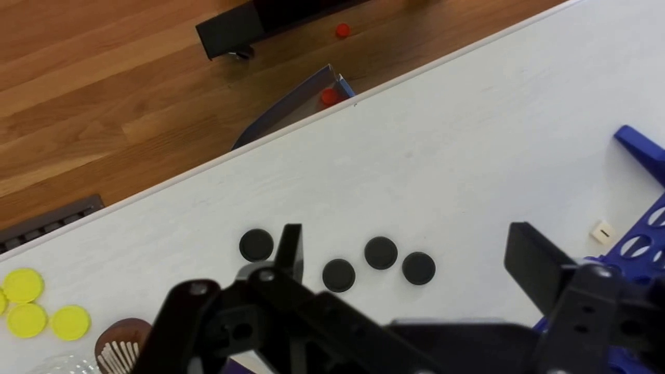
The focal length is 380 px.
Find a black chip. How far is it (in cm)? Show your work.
Position in the image: (419, 268)
Edges: (406, 256), (430, 280)
Apparent size = sqrt((430 - 406)^2 + (280 - 256)^2) = 34 px
Actual size: about 3.2 cm
Distance from the camera = focal length * actual size / apparent size = 380 * 3.2 / 34 = 35.8 cm
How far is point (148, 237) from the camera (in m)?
0.350
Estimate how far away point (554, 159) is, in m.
0.363
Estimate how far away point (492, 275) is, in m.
0.371
